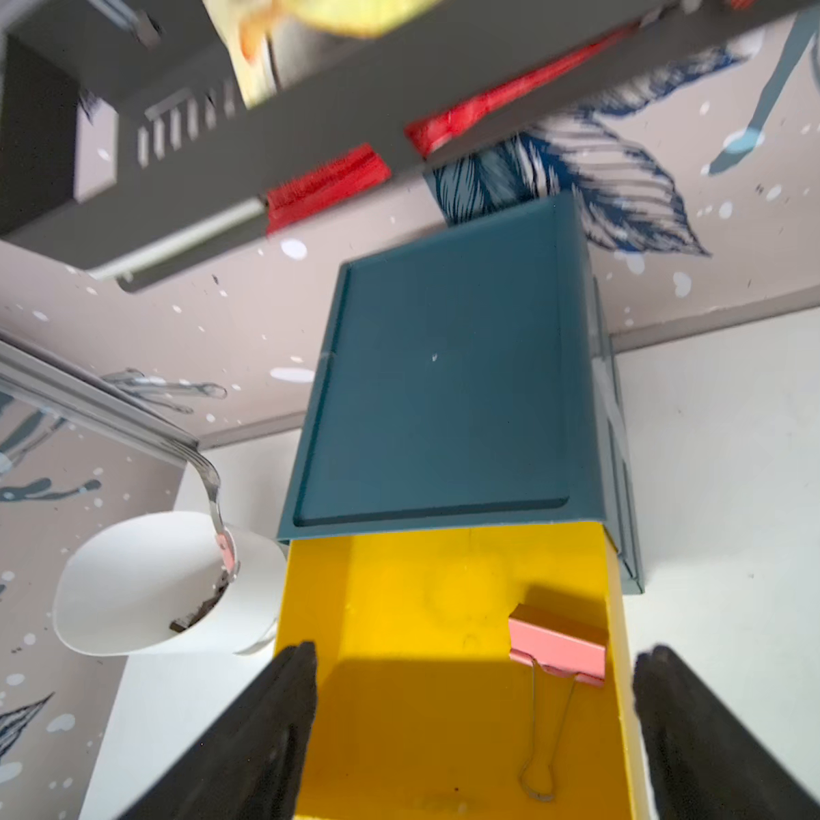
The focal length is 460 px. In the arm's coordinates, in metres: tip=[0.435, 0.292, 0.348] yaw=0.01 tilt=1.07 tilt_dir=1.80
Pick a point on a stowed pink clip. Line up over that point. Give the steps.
Stowed pink clip: at (557, 645)
Where the gripper would land: (602, 699)
Gap right in the image ≈ -0.018 m
Gap up in the image ≈ 0.021 m
Image right, in the arm's axes = (cos(yaw), sin(yaw)) = (cos(0.01), sin(0.01)) = (1.000, 0.010)
Image up, in the arm's axes = (-sin(yaw), cos(yaw)) = (-0.010, 1.000)
Move = gap right * image right + gap up * image up = -0.018 * (1.000, 0.010) + 0.021 * (-0.010, 1.000) = (-0.018, 0.021) m
Target = tip + move = (0.435, 0.292) + (-0.018, 0.021) = (0.417, 0.313) m
Length of the move = sqrt((-0.018)^2 + 0.021^2) = 0.028 m
Lined up to begin with (within 0.02 m)? 0.028 >= 0.02, so no
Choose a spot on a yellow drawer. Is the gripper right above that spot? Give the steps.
Yellow drawer: at (417, 589)
Where the gripper would land: (602, 699)
Gap right in the image ≈ -0.106 m
Gap up in the image ≈ 0.056 m
Image right, in the arm's axes = (cos(yaw), sin(yaw)) = (cos(0.01), sin(0.01)) = (1.000, 0.010)
Image up, in the arm's axes = (-sin(yaw), cos(yaw)) = (-0.010, 1.000)
Move = gap right * image right + gap up * image up = -0.106 * (1.000, 0.010) + 0.056 * (-0.010, 1.000) = (-0.107, 0.055) m
Target = tip + move = (0.435, 0.292) + (-0.107, 0.055) = (0.328, 0.347) m
Length of the move = sqrt((-0.107)^2 + 0.055^2) = 0.120 m
Lined up (within 0.02 m)? 0.120 >= 0.02, so no
